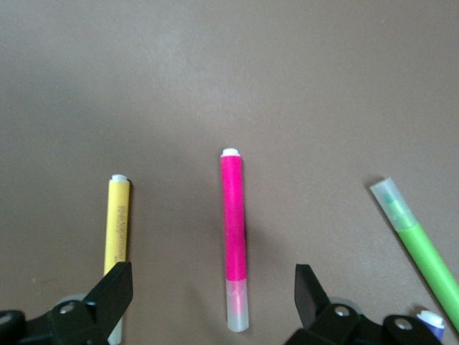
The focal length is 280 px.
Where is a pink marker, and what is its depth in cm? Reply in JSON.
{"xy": [230, 161], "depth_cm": 20.7}
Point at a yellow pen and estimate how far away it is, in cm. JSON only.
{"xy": [118, 185], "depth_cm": 22.1}
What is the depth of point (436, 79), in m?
0.201
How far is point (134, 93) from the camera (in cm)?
23.9
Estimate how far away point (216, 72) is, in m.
0.229
